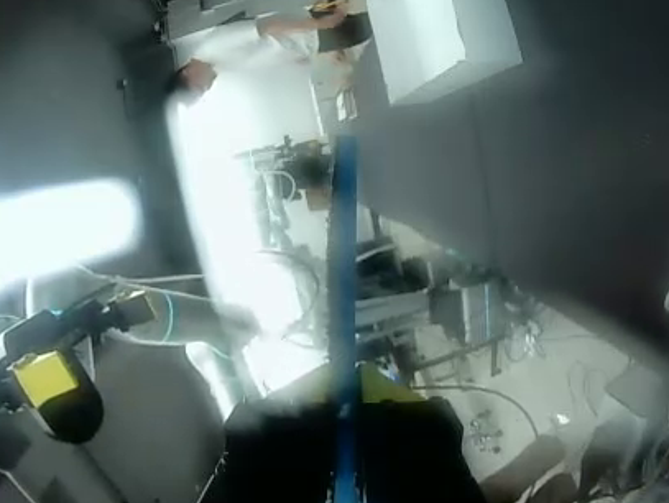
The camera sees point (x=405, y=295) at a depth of 7.6 ft.
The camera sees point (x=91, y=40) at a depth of 8.6 ft.
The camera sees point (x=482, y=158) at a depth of 2.0 ft.
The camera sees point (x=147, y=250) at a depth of 13.4 ft.
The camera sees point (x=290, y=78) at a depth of 14.1 ft.
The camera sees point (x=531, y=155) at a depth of 1.5 ft.
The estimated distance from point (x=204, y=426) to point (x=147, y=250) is 8.6 ft.
